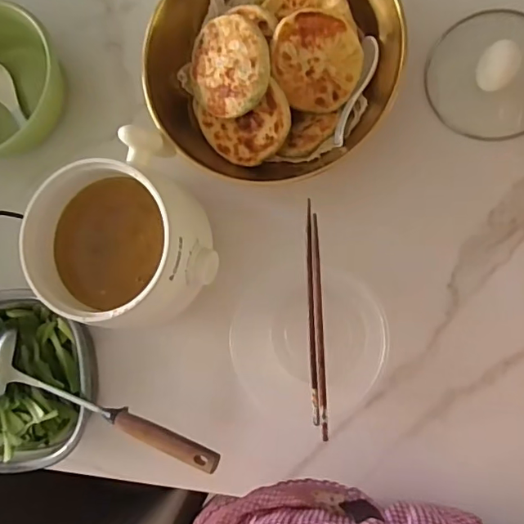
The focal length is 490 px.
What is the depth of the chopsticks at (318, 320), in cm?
50.9
